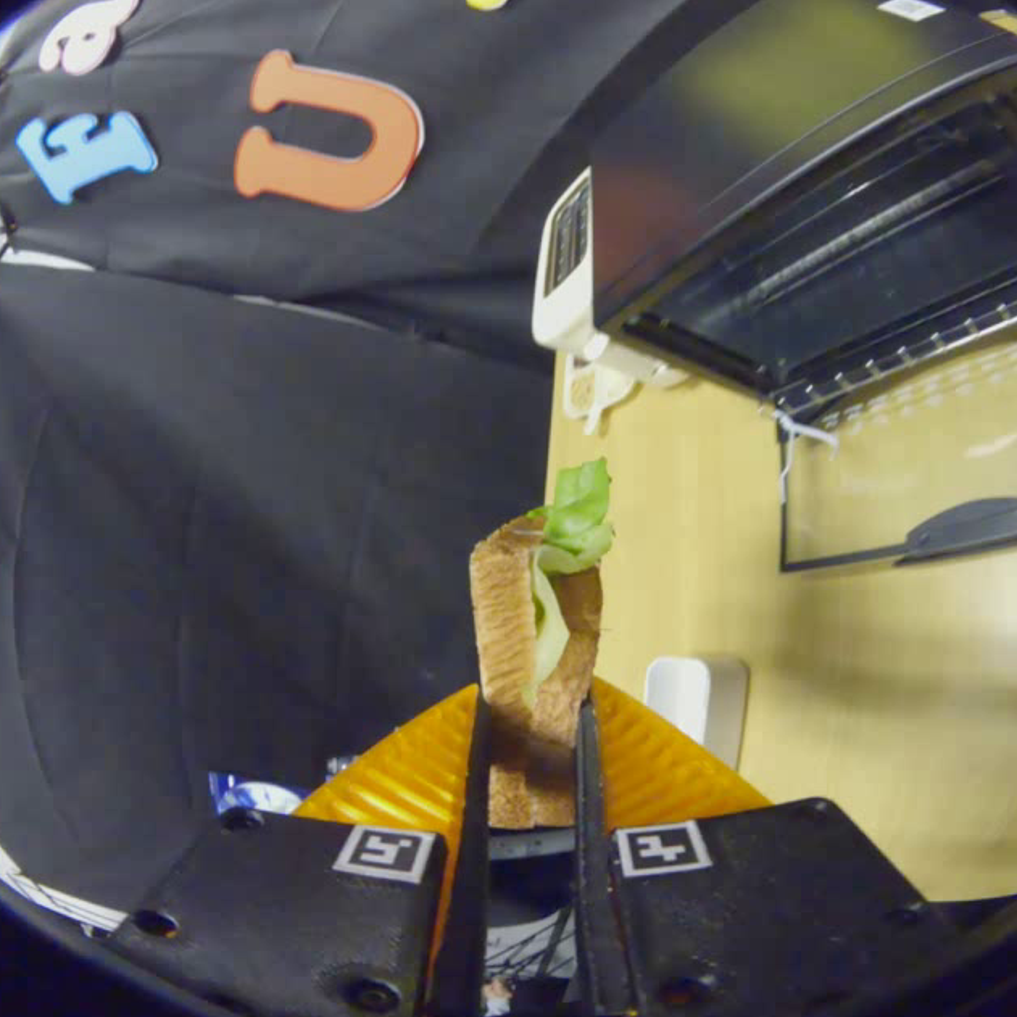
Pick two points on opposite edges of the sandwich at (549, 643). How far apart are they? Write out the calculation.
True size ≈ 3.1 cm
Edge pixels: (477, 643), (597, 643)
Size in the image = 597 - 477 = 120 px
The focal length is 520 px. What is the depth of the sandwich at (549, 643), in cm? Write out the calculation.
Depth = focal length × true size / size in the image = 520 × 3.1 / 120 = 13.4 cm
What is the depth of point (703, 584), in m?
0.447
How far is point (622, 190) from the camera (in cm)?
29.8
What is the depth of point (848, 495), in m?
0.341
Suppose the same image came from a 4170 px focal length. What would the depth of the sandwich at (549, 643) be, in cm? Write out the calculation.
Depth = focal length × true size / size in the image = 4170 × 3.1 / 120 = 107.7 cm
